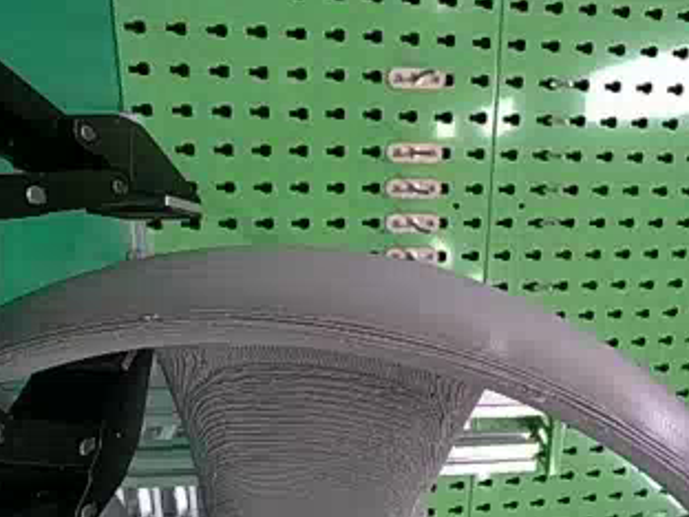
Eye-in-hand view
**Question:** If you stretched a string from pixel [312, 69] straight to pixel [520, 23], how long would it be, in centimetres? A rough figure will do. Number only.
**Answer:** 29

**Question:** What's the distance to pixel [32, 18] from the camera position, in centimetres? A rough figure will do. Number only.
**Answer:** 58

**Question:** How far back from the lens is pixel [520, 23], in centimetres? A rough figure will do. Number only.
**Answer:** 64

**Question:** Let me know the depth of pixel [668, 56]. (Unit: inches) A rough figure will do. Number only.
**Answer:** 26

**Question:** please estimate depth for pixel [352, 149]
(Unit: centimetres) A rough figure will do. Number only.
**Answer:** 66

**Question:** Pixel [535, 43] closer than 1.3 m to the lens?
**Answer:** yes

